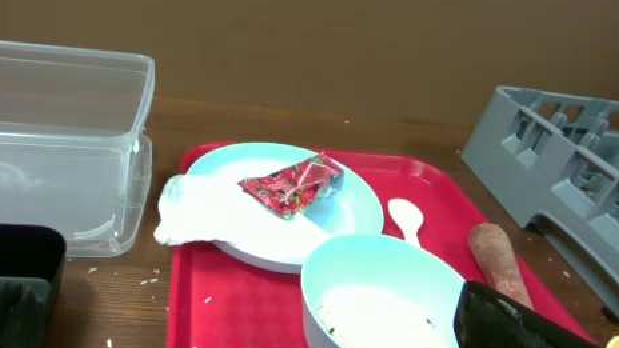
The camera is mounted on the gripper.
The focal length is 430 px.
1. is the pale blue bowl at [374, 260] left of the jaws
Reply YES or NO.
NO
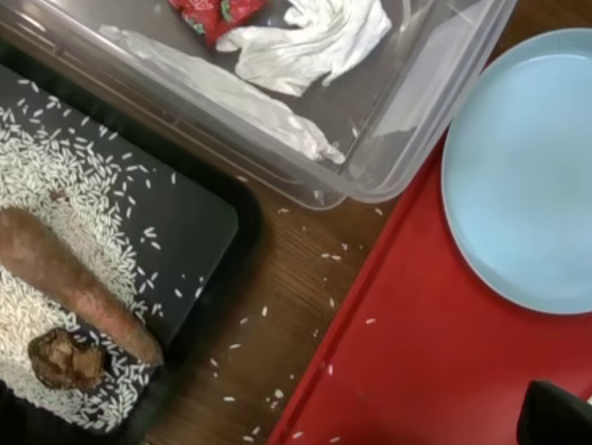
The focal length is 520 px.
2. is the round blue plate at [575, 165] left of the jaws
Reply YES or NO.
NO
